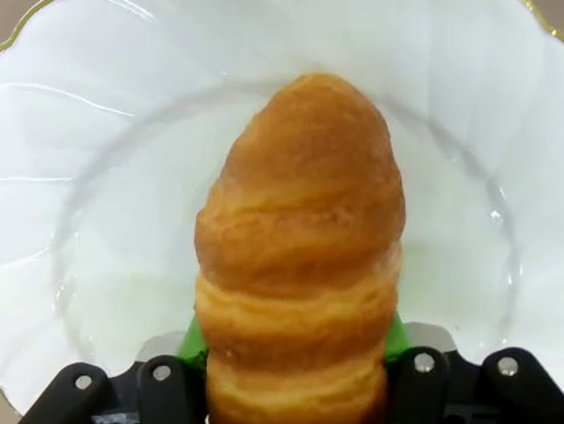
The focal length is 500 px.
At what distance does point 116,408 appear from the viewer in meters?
0.097

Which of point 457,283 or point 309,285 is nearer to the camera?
point 309,285

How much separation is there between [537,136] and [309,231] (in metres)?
0.058

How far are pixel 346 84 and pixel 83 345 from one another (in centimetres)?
10.3

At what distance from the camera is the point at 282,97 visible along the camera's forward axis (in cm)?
9.8

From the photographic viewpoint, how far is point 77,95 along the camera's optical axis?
3.99 inches

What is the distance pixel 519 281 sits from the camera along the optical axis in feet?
0.396

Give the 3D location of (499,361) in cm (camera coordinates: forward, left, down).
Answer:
(9.9, -4.8, 3.3)

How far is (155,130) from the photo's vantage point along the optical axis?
105 millimetres

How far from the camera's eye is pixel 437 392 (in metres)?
0.090

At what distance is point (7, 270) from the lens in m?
0.124

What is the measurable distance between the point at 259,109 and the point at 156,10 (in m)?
0.030

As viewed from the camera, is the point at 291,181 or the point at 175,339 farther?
the point at 175,339

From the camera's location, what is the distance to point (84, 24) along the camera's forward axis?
94 millimetres

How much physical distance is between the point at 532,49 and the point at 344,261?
2.37 inches

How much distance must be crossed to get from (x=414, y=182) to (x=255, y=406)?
0.060 metres

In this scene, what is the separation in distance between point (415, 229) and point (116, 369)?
3.73 inches

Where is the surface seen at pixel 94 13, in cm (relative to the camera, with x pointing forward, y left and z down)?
(9.3, 3.9, -4.1)

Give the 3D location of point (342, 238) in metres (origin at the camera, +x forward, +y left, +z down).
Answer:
(0.092, -0.011, 0.005)

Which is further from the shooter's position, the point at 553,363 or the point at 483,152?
the point at 553,363

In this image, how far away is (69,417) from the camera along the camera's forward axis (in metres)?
0.087
